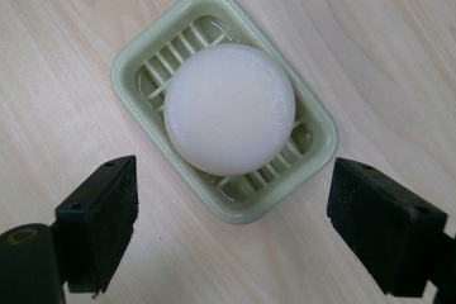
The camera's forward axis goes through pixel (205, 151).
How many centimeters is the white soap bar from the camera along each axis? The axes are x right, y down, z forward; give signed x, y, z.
[1.1, -2.0, 12.9]
